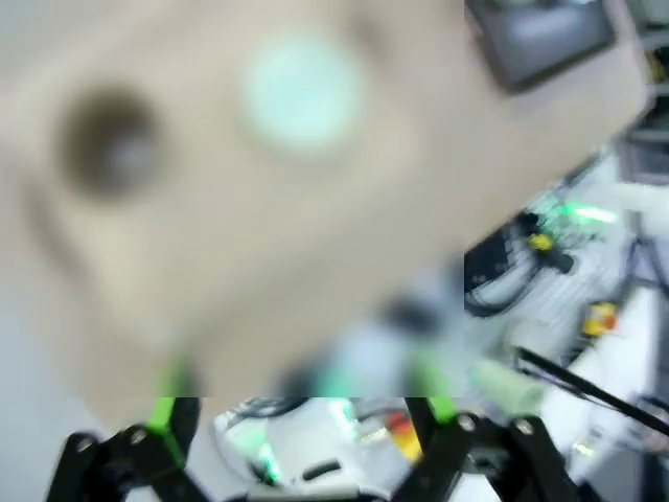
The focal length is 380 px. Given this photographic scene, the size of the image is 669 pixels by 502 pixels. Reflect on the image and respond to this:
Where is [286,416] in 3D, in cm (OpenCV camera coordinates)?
(-6.6, 26.4, 59.5)

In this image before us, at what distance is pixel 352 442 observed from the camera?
0.565m

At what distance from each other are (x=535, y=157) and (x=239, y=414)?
0.631m

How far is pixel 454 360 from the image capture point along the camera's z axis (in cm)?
73.1

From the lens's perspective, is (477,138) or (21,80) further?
(477,138)

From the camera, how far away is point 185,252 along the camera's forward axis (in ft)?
1.317

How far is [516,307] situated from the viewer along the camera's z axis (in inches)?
29.68

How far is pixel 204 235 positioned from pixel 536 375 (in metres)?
0.803

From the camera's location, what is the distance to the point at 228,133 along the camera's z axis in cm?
38.5

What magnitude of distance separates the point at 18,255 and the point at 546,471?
19.83 inches

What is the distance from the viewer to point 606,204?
0.669m

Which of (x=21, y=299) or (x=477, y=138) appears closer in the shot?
(x=21, y=299)

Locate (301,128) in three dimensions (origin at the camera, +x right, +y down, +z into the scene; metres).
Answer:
(-0.028, -0.146, 0.406)

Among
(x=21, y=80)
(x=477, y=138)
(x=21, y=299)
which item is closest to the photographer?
(x=21, y=80)

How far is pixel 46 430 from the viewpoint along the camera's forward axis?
0.401 metres

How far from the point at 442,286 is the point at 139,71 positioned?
596 millimetres

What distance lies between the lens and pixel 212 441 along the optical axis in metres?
0.604

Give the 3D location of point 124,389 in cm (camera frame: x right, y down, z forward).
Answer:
(-25.5, 16.5, 41.3)

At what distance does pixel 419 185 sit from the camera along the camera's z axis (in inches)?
18.38

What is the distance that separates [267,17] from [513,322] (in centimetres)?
74.8

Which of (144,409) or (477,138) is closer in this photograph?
(144,409)

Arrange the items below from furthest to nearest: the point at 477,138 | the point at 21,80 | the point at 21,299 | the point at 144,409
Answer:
the point at 477,138 → the point at 144,409 → the point at 21,299 → the point at 21,80

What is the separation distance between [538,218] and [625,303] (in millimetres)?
526
